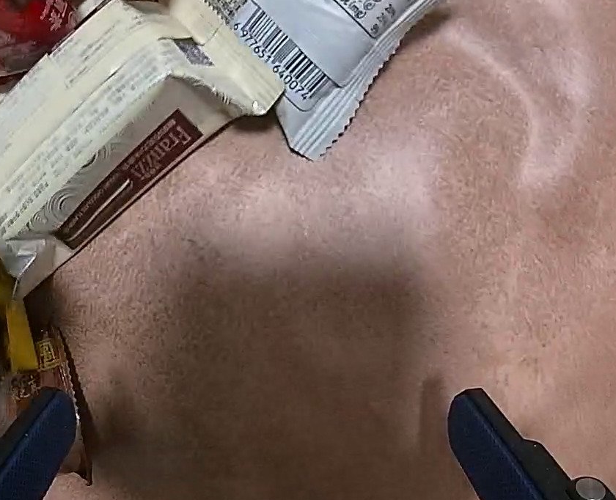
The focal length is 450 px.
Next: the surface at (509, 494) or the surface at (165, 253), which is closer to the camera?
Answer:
Closer: the surface at (509, 494)
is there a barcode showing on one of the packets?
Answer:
yes, there is
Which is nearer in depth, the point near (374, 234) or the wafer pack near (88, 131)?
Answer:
It looks like the wafer pack is nearer.
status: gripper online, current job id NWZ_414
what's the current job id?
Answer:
NWZ_414
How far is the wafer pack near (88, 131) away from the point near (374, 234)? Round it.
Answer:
The distance is about 3 inches.
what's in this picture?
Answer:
a few snack packets, including a cream one and a white one, lie on a pinkish-brown surface with two dark blue gripper fingers at the bottom corners.
